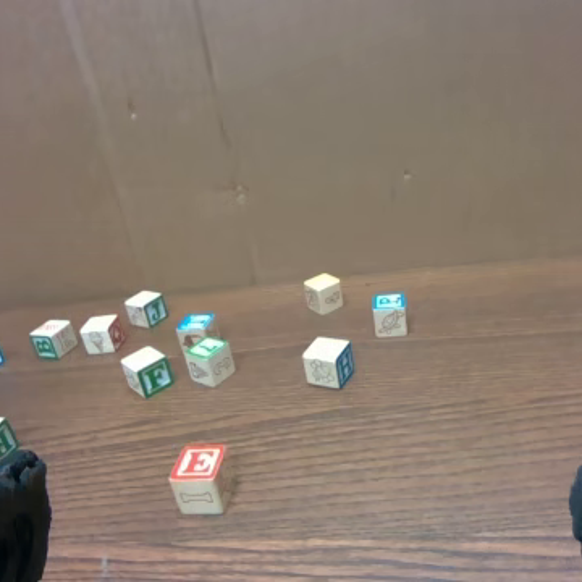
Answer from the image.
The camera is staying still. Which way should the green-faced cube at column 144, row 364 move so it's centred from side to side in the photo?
Right

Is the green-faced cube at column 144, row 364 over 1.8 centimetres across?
Yes

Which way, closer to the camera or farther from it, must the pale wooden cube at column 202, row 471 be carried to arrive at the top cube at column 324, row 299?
Farther

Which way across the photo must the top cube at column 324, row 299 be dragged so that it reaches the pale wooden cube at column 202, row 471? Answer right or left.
Left

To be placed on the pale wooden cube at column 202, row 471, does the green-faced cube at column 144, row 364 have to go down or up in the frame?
Down

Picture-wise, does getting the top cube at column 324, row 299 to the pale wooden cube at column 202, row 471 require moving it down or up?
Down

